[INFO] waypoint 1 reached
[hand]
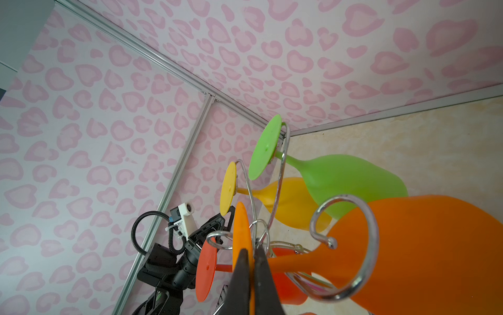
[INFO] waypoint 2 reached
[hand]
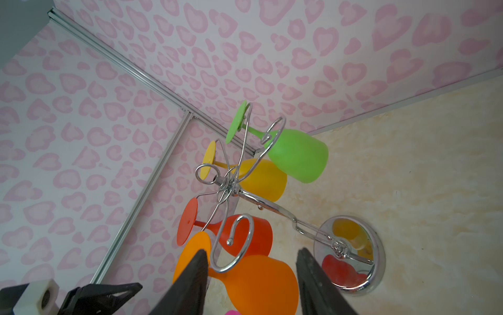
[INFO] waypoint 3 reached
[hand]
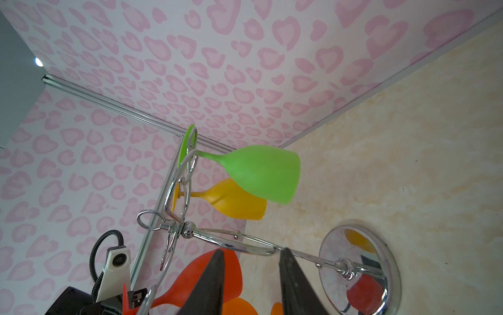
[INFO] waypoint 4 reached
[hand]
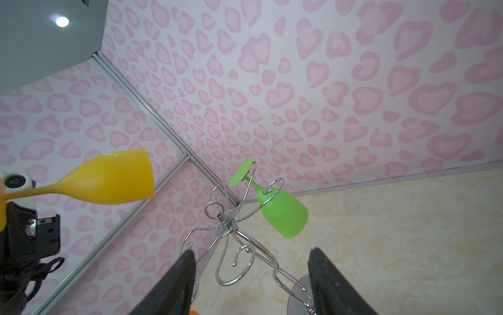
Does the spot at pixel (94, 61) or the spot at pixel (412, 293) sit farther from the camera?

The spot at pixel (94, 61).

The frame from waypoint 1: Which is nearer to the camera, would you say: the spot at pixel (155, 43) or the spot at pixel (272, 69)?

The spot at pixel (272, 69).

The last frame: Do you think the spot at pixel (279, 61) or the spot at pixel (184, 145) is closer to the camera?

The spot at pixel (279, 61).

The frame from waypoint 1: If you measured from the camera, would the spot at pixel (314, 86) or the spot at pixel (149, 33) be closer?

The spot at pixel (314, 86).

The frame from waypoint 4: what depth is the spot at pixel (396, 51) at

36.7 cm.

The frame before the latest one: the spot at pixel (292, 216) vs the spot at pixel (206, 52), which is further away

The spot at pixel (292, 216).

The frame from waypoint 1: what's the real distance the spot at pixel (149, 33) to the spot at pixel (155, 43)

4.4 cm.

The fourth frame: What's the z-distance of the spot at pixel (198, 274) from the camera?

85.4 cm.

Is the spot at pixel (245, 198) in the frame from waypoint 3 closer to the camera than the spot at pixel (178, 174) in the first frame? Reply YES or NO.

YES.

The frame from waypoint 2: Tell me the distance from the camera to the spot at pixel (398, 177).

37.5 cm.

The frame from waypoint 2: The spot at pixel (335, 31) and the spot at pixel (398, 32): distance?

11.7 cm.

